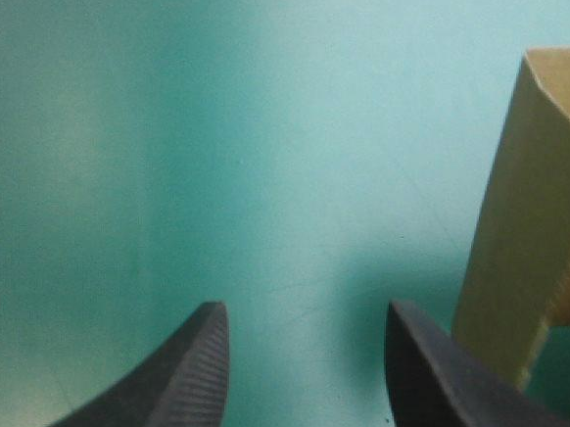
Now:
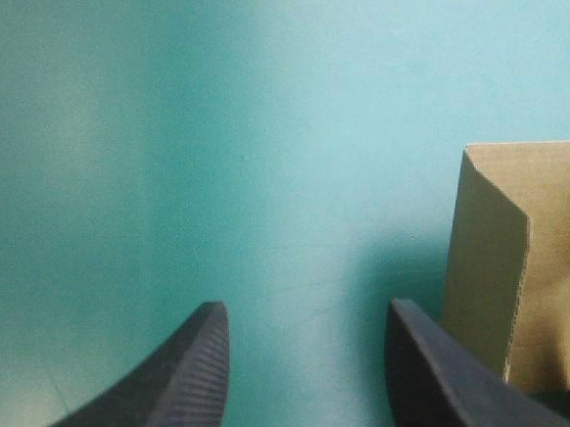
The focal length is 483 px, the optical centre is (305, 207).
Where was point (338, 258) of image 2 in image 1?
[331, 258]
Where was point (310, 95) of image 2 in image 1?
[304, 101]
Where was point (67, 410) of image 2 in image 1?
[69, 406]
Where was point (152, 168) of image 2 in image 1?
[150, 172]
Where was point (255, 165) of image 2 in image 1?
[250, 168]
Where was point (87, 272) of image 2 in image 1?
[88, 273]
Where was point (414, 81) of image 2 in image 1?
[403, 88]
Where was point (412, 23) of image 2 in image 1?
[402, 31]
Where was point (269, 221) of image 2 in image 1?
[264, 223]
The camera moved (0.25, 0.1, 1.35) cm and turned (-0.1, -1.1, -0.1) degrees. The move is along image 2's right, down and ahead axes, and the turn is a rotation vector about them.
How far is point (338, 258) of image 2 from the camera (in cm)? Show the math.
Same point in image 1: (331, 258)
Lens distortion: small
Corrected for the turn = (331, 258) rotated by (0.1, 1.1, 0.1) degrees = (340, 257)
Shift in x = 340 - 338 = 2 px, too small to triangulate
Depth by eye: about 35.6 cm
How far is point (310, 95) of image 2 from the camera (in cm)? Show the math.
Same point in image 1: (304, 101)
Lens distortion: small
Corrected for the turn = (304, 101) rotated by (0.1, 1.1, 0.1) degrees = (313, 100)
Shift in y = 100 - 95 = 5 px, too small to triangulate
Depth by eye: about 39.1 cm
